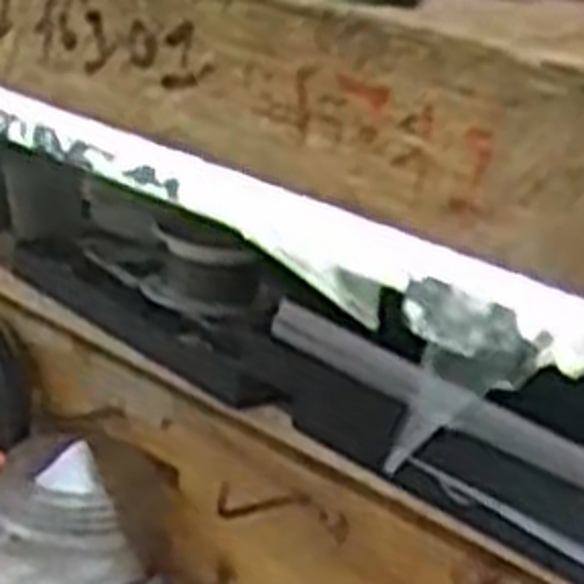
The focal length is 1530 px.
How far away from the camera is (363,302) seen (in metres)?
0.513

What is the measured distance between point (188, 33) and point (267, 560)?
1.823 feet

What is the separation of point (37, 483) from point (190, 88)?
57.4cm

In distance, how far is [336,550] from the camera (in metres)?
0.646

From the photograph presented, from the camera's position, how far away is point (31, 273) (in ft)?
2.235

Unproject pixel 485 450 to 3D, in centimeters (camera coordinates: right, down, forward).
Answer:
(6.2, 5.1, 48.5)

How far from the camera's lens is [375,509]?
62.4cm

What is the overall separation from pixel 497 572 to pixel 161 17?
1.512 ft

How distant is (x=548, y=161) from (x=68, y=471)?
617 millimetres

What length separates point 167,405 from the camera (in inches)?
28.16

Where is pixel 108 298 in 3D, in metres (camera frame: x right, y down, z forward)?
(-0.077, 0.003, 0.649)

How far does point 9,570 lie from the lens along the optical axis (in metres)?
0.686

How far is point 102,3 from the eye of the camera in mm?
154

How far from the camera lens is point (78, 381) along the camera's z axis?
743 millimetres

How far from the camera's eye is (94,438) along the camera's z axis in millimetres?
736

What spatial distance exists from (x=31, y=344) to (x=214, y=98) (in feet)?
2.137

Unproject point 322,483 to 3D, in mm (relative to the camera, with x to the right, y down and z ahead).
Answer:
(13, 80, 638)
